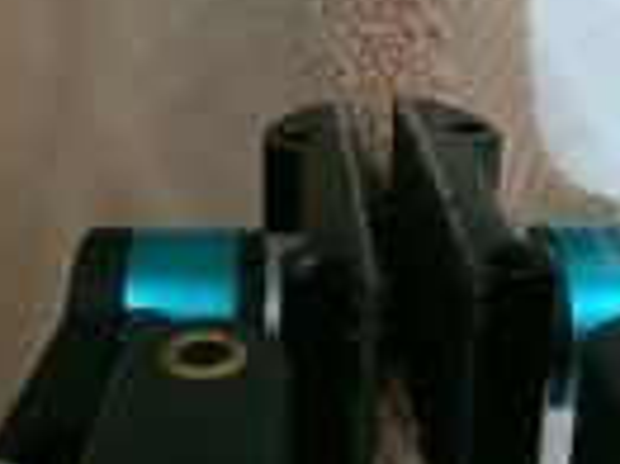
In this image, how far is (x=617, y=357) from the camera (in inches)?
2.81

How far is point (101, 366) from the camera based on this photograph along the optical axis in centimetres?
7.9

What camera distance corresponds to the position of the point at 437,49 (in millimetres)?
160

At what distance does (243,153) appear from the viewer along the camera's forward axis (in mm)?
211

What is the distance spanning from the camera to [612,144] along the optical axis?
0.756 ft

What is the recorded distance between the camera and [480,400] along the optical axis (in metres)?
0.08

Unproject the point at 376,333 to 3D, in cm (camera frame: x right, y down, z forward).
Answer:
(0.5, 0.8, 8.4)

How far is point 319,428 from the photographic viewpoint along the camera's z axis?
0.08m

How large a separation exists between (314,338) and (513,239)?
1.8cm

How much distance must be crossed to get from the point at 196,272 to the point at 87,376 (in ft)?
0.04

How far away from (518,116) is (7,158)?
4.41 inches

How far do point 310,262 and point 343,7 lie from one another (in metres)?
0.09

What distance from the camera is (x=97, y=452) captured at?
0.06 metres

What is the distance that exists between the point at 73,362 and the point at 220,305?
0.01 metres

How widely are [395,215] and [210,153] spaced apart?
4.09 inches

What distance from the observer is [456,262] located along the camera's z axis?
8.4cm

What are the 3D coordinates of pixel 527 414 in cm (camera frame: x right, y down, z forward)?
(1.7, 1.4, 8.3)

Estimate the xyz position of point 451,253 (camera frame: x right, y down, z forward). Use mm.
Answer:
(12, 2, 86)
